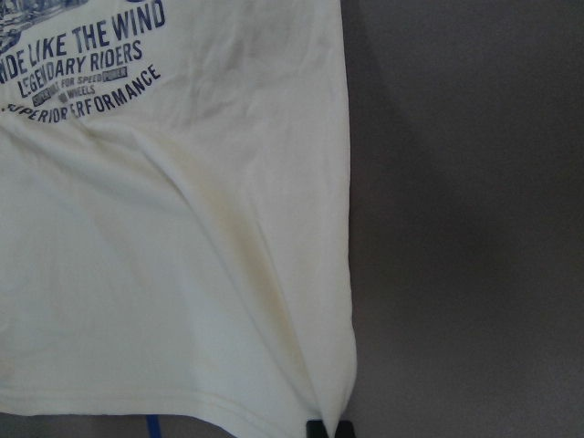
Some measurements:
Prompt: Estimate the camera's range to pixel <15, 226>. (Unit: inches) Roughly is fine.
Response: 13 inches

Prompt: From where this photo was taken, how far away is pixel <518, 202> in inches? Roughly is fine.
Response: 9 inches

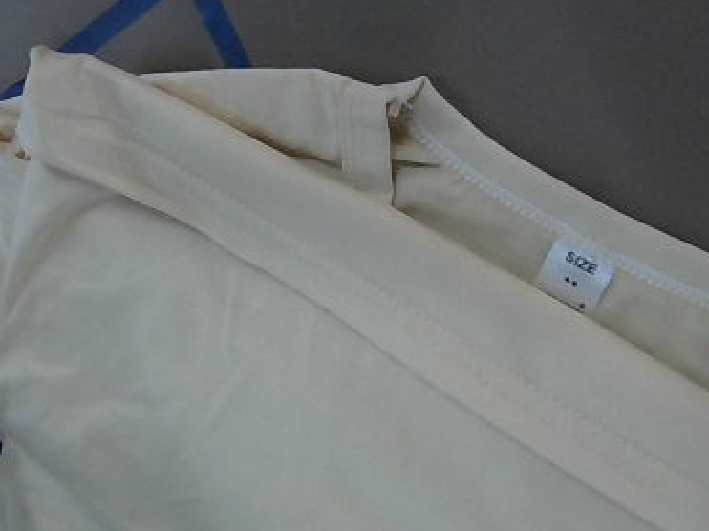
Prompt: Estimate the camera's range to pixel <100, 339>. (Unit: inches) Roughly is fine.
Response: 15 inches

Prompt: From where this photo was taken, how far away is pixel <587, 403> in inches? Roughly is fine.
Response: 11 inches

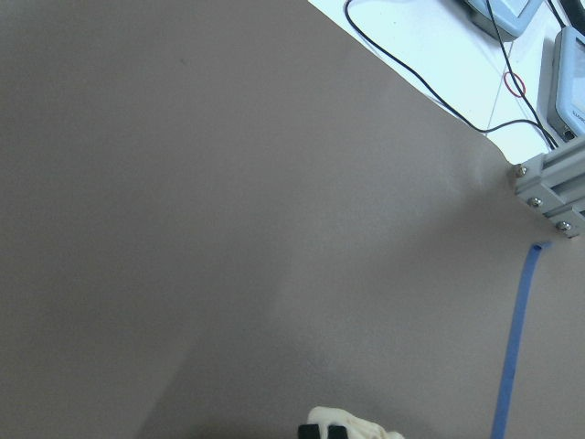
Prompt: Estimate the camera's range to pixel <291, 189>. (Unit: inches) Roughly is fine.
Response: 10 inches

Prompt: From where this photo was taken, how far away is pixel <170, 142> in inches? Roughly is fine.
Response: 9 inches

